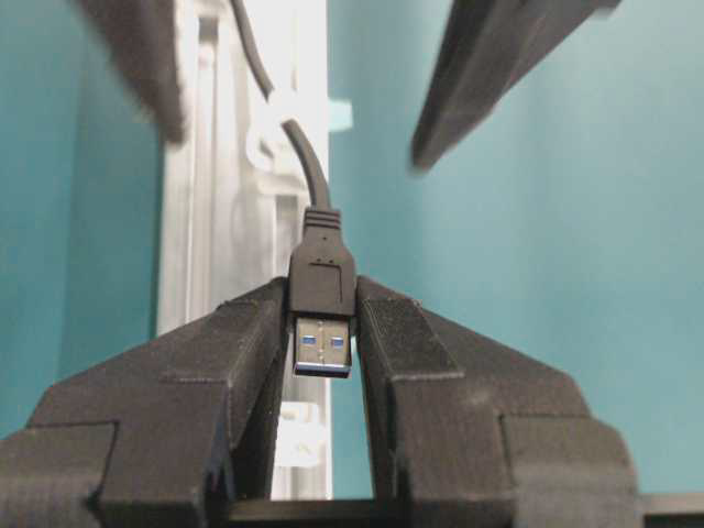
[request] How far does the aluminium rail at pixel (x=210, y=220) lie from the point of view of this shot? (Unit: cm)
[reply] 25.3cm
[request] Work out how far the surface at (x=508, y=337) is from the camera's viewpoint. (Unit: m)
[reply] 0.265m
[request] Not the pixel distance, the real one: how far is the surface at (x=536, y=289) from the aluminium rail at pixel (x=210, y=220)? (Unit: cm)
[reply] 12.6cm
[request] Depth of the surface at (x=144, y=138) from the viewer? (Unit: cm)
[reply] 28.3cm
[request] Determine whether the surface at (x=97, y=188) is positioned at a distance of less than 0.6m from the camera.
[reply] yes
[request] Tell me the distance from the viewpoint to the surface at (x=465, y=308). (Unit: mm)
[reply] 268mm
